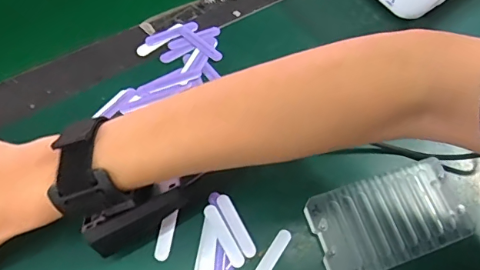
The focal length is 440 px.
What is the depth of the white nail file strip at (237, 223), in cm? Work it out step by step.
Edges: (219, 195), (253, 257)
Real size: about 5.4 cm
Apparent size = sqrt((253 - 219)^2 + (257 - 195)^2) = 71 px
Distance = focal length * real size / apparent size = 440 * 5.4 / 71 = 33.5 cm
